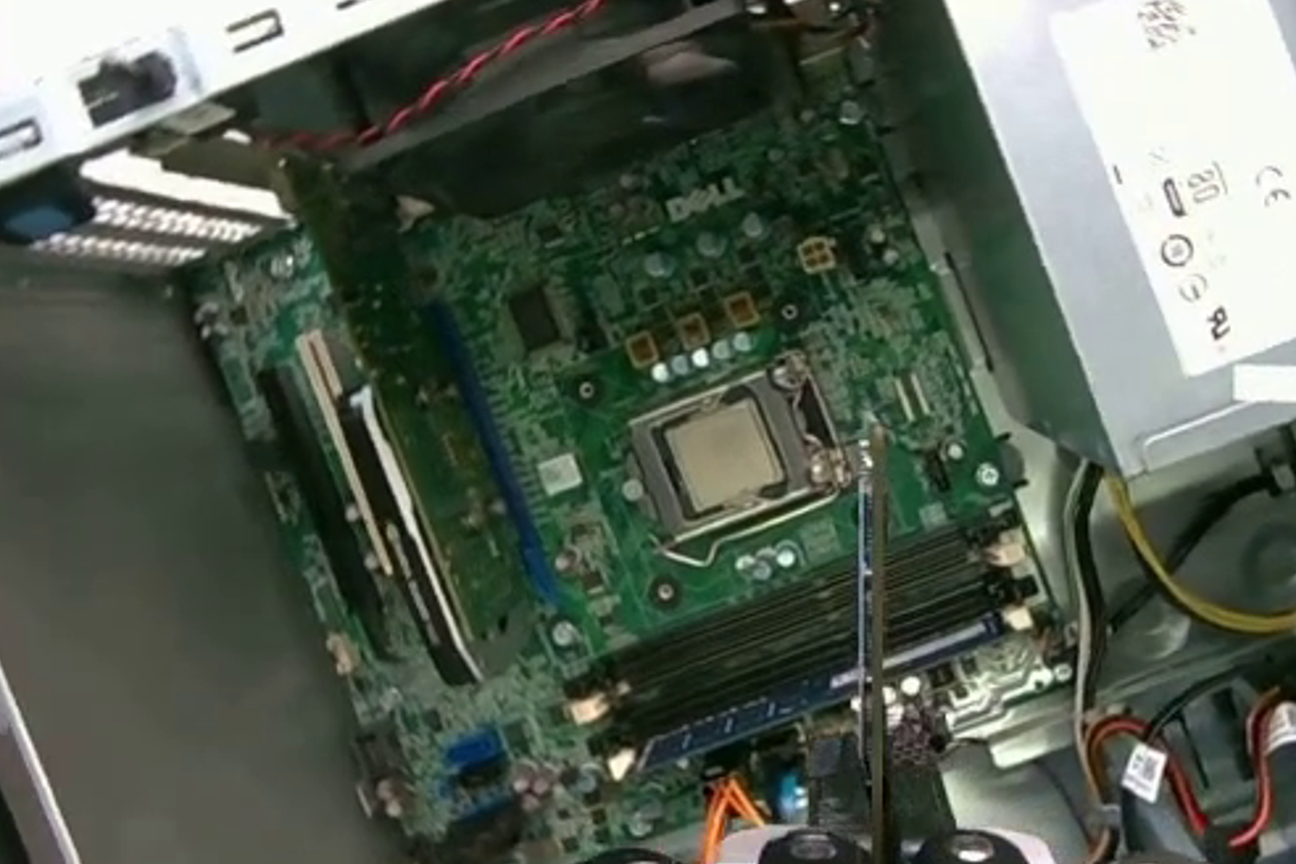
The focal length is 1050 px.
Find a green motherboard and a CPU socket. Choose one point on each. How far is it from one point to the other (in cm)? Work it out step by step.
Green motherboard: pixel (617, 383), depth ≈ 36.1 cm
CPU socket: pixel (736, 454), depth ≈ 35.5 cm
Gap in the image plane ≈ 4.8 cm
Depth gap = 36.1 - 35.5 = 0.6 cm
Distance = √(gap in the image plane² + depth gap²) = √(4.8² + 0.6²) = 4.8 cm
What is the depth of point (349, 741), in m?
0.36
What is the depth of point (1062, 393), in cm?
24.8
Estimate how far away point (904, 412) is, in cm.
35.9
